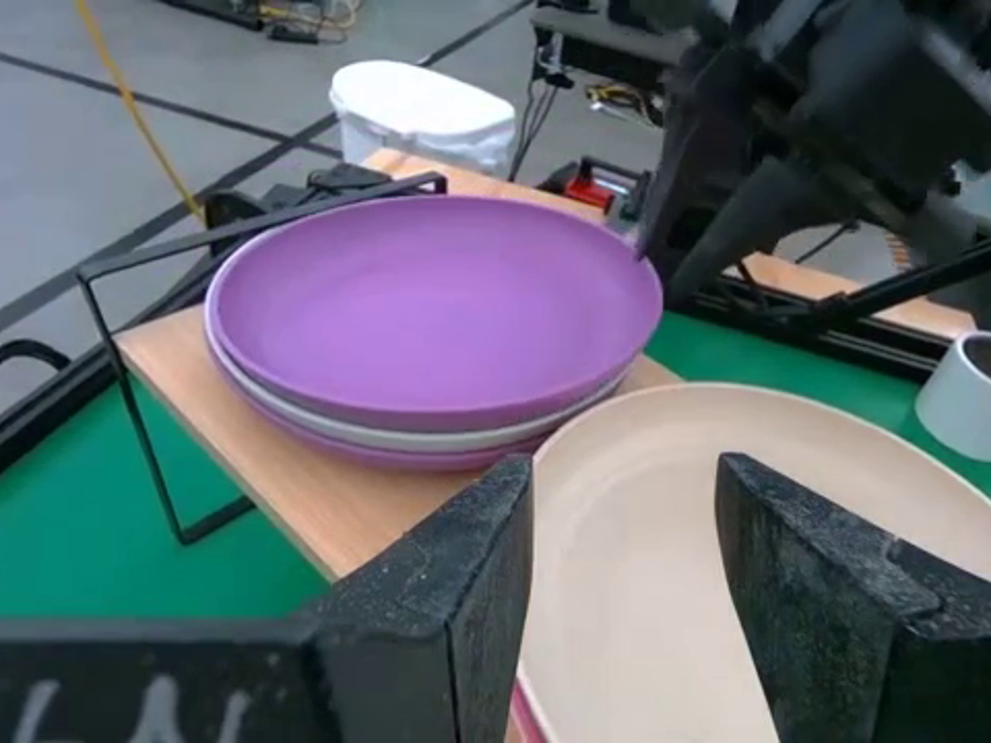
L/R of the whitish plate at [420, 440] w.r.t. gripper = left
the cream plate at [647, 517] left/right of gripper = right
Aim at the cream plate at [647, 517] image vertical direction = down
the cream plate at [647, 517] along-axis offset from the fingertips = 0.133m
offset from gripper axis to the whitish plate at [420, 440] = left 0.064m, down 0.048m
